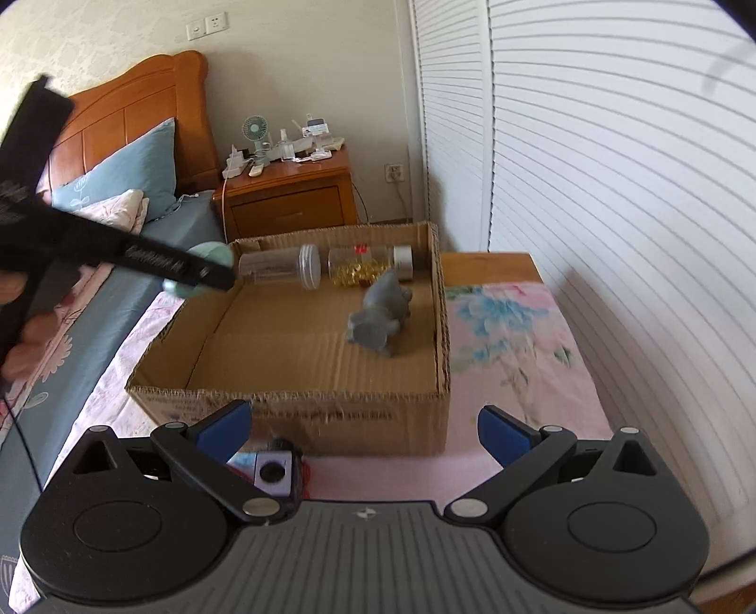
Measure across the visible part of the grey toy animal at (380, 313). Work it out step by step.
Real size ≈ 6.7 cm
Edges: (364, 347), (397, 278)
Size in pixels = √((397 - 364)² + (347 - 278)²) = 76 px
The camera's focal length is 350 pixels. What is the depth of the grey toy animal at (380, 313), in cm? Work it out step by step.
Distance = focal length × real size / size in pixels = 350 × 6.7 / 76 = 30.9 cm
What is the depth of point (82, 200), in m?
0.959
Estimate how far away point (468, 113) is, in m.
0.774
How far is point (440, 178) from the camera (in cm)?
121.5
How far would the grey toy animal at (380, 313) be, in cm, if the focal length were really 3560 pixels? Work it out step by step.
Distance = focal length × real size / size in pixels = 3560 × 6.7 / 76 = 313.8 cm
